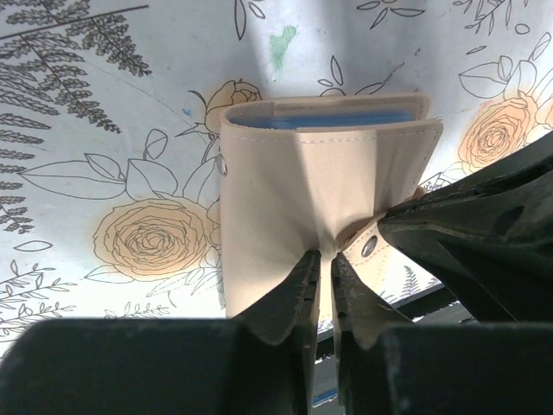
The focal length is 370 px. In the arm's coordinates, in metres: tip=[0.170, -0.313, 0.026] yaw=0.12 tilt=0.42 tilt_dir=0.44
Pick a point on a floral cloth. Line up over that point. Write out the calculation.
Floral cloth: pixel (102, 81)
Where the gripper would land: (309, 231)
Offset right in the image ≈ -0.053 m
Offset up in the image ≈ 0.076 m
Image right, in the arm's axes = (cos(yaw), sin(yaw)) = (cos(0.12), sin(0.12)) = (0.993, 0.120)
Image up, in the arm's axes = (-sin(yaw), cos(yaw)) = (-0.120, 0.993)
Move = offset right * image right + offset up * image up = -0.053 * (0.993, 0.120) + 0.076 * (-0.120, 0.993) = (-0.062, 0.069) m
Target = tip + move = (0.170, -0.313) + (-0.062, 0.069) = (0.108, -0.244) m
Distance to move = sqrt((-0.062)^2 + 0.069^2) = 0.093 m
Lined up before moving (within 0.02 m)? 0.093 >= 0.02, so no
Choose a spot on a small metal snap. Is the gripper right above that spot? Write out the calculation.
Small metal snap: pixel (369, 246)
Where the gripper would land: (309, 231)
Offset right in the image ≈ 0.023 m
Offset up in the image ≈ -0.005 m
Image right, in the arm's axes = (cos(yaw), sin(yaw)) = (cos(0.12), sin(0.12)) = (0.993, 0.120)
Image up, in the arm's axes = (-sin(yaw), cos(yaw)) = (-0.120, 0.993)
Move = offset right * image right + offset up * image up = 0.023 * (0.993, 0.120) + (-0.005) * (-0.120, 0.993) = (0.023, -0.002) m
Target = tip + move = (0.170, -0.313) + (0.023, -0.002) = (0.193, -0.315) m
Distance to move = sqrt(0.023^2 + (-0.002)^2) = 0.023 m
Lined up (within 0.02 m)? 0.023 >= 0.02, so no
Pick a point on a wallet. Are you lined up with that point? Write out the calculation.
Wallet: pixel (326, 155)
Where the gripper would land: (309, 231)
Offset right in the image ≈ 0.001 m
Offset up in the image ≈ 0.051 m
Image right, in the arm's axes = (cos(yaw), sin(yaw)) = (cos(0.12), sin(0.12)) = (0.993, 0.120)
Image up, in the arm's axes = (-sin(yaw), cos(yaw)) = (-0.120, 0.993)
Move = offset right * image right + offset up * image up = 0.001 * (0.993, 0.120) + 0.051 * (-0.120, 0.993) = (-0.005, 0.051) m
Target = tip + move = (0.170, -0.313) + (-0.005, 0.051) = (0.165, -0.262) m
Distance to move = sqrt((-0.005)^2 + 0.051^2) = 0.051 m
Lined up (within 0.02 m)? 0.051 >= 0.02, so no
